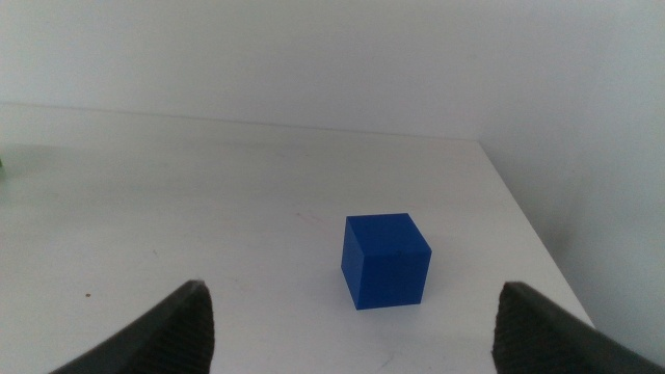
The blue cube sits 211 millimeters from the gripper's fingertips.
